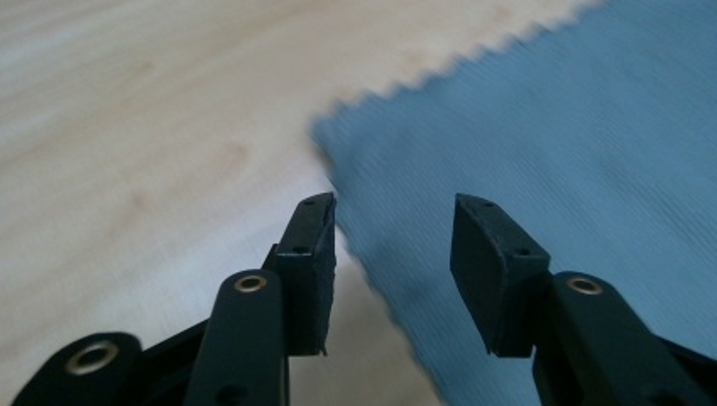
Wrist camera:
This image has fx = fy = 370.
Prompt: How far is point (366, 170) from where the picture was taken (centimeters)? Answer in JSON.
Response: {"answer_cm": 13.9}

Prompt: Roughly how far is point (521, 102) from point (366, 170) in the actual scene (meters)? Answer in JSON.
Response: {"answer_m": 0.070}

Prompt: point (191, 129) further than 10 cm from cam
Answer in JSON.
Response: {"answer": true}

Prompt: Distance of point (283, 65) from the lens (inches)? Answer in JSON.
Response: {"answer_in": 6.3}

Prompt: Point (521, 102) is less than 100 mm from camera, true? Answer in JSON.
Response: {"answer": false}

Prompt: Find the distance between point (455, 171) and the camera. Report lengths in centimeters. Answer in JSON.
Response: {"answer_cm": 13.8}

